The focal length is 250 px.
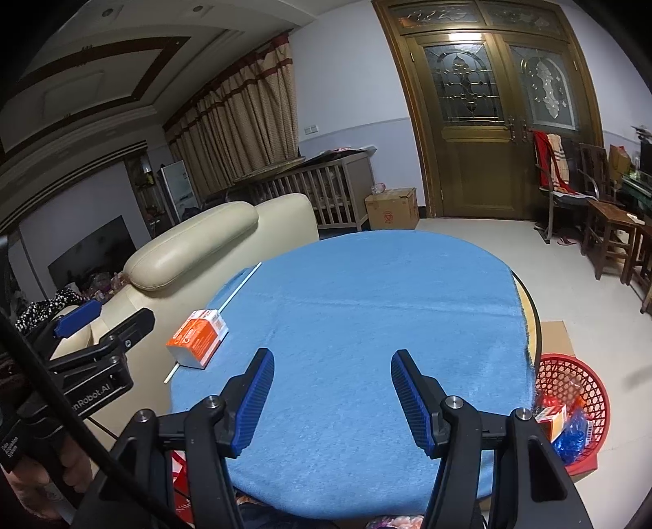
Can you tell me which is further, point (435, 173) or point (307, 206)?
point (435, 173)

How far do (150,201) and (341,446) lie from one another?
4893 millimetres

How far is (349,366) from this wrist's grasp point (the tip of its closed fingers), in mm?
305

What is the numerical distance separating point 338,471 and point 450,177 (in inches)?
109.86

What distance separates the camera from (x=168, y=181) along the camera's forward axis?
3441 millimetres

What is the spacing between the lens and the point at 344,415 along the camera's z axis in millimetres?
334

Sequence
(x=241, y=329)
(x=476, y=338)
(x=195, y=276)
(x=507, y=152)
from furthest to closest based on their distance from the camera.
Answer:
(x=507, y=152), (x=195, y=276), (x=241, y=329), (x=476, y=338)

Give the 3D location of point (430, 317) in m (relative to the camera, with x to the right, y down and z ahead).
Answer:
(0.196, 0.061, 0.463)

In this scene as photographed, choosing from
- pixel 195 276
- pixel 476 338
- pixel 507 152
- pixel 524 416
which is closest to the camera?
pixel 524 416

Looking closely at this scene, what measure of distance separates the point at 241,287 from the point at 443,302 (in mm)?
607

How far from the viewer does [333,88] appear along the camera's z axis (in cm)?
218.9

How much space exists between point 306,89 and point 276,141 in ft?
2.688

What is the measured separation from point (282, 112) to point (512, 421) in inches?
132.69

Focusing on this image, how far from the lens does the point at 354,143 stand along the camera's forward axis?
250.6 centimetres

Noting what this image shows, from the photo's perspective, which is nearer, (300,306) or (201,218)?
(300,306)

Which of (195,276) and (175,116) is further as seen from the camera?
(175,116)

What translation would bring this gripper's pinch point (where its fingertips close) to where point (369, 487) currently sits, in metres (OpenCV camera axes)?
(0.046, 0.207, 0.099)

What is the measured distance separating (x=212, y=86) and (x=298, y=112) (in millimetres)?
1626

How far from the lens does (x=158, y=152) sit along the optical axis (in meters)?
3.412

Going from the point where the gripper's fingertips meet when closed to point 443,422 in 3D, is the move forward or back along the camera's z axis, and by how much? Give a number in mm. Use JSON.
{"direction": "back", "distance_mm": 56}

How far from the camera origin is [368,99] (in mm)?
2127

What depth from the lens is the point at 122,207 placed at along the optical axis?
2.995 meters

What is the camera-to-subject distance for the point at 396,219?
7.737ft

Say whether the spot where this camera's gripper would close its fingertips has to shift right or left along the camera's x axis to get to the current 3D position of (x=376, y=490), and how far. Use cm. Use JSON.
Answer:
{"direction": "right", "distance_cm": 5.4}

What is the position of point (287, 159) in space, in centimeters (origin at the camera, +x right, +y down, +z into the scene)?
(-54.1, -161.9, 286.8)

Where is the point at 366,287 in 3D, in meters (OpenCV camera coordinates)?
(0.088, 0.002, 0.612)

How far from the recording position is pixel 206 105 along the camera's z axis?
278.4 centimetres
